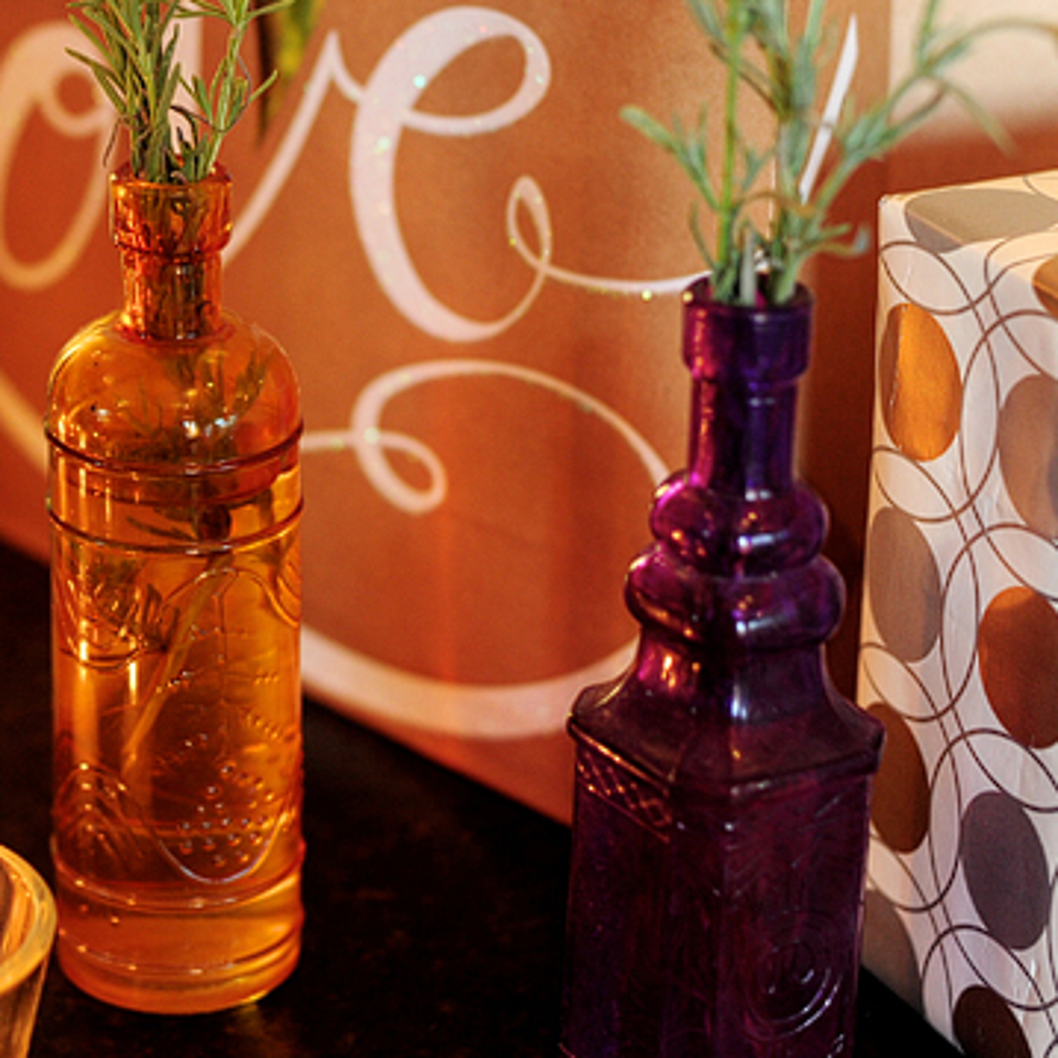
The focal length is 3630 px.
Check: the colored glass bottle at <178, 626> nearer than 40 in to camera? yep
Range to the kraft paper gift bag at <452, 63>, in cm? Somewhere near 62.0 cm.
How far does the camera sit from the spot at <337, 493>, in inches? Estimated at 26.0 in.
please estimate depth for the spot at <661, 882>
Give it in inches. Roughly 21.1 in from the viewpoint.
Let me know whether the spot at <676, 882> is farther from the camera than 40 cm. yep
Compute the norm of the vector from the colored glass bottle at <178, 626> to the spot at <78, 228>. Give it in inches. Roughly 5.8 in in a straight line.
